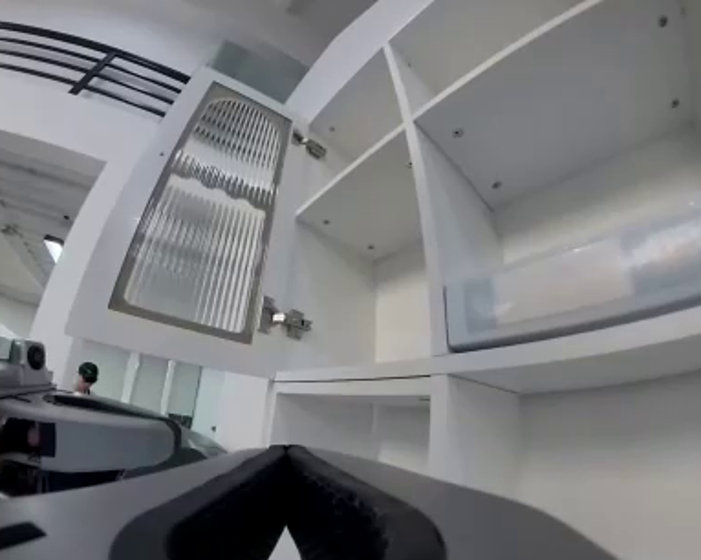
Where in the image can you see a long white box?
[647, 262]

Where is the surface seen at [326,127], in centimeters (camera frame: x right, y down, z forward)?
(-5.1, -40.1, 68.4)

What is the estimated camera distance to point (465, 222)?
349 mm

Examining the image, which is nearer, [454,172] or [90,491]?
[90,491]

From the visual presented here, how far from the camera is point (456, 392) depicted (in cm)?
21.2

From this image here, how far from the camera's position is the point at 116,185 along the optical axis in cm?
115.3

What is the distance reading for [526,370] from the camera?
18.9 centimetres

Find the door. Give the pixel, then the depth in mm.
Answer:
(198,215), 398 mm

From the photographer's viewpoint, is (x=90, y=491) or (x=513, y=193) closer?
(x=90, y=491)

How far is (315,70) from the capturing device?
1886 millimetres

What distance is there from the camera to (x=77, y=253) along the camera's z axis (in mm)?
929

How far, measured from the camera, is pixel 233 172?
0.470 meters

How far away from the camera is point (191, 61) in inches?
77.34

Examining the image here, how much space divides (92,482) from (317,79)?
225.1cm

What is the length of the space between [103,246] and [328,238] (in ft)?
1.362

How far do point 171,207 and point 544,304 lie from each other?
47.0 cm

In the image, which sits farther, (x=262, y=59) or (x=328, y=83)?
(x=262, y=59)

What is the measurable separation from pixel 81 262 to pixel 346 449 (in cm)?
140.9

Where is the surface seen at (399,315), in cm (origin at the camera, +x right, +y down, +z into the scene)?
(10.4, 7.3, 57.6)
